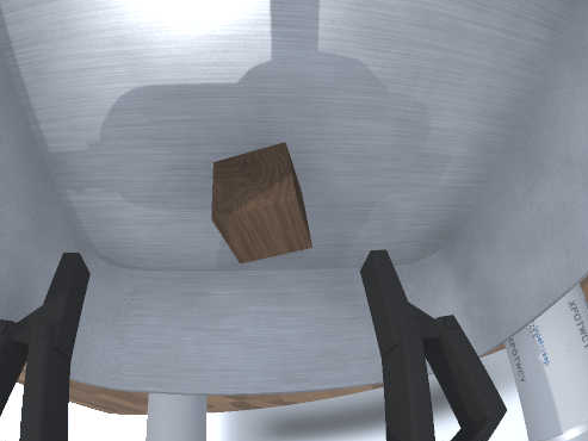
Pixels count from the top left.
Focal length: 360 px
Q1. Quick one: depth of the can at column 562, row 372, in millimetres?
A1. 123 millimetres

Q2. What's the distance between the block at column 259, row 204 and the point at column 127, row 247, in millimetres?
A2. 95 millimetres

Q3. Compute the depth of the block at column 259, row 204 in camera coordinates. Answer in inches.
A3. 4.6 inches

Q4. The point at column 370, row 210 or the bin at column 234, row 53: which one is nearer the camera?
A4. The bin at column 234, row 53

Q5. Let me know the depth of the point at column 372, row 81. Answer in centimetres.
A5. 11.8 centimetres

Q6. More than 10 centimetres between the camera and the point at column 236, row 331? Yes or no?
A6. Yes

